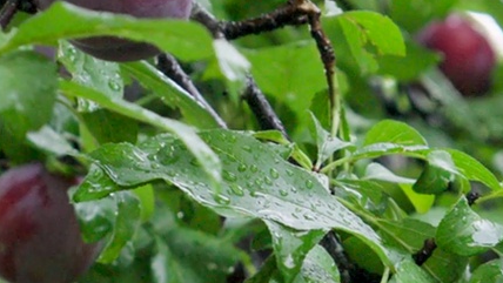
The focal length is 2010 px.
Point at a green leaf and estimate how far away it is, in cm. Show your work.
Position in the image: (237, 186)
Edge pixels: (91, 155), (376, 234)
Span in the image = sqrt((376 - 91)^2 + (234 - 155)^2) = 296 px
True span ≈ 7.4 cm
Depth = focal length * true span / span in the image = 2010 * 7.4 / 296 = 50.2 cm
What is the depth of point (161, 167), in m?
0.505
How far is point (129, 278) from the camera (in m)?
0.662
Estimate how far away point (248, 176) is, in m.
0.506
